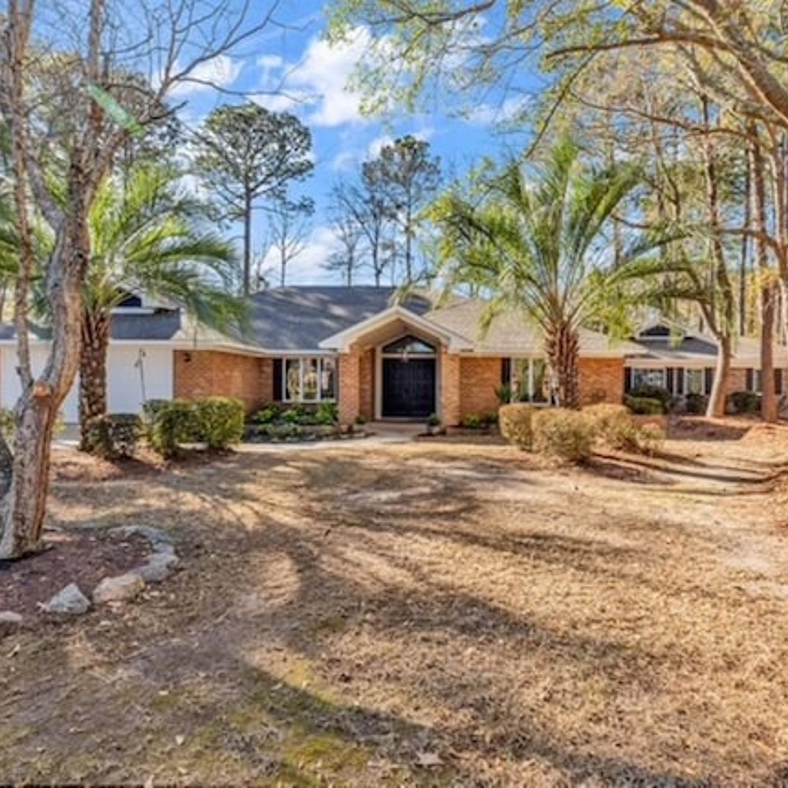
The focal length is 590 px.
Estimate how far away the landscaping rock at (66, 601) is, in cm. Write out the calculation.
Edge pixels: (40, 604), (91, 604)
Real span ≈ 37.8 cm
Apparent span = 91 − 40 = 51 px
Distance from the camera = focal length × real span / apparent span = 590 × 37.8 / 51 = 437.3 cm
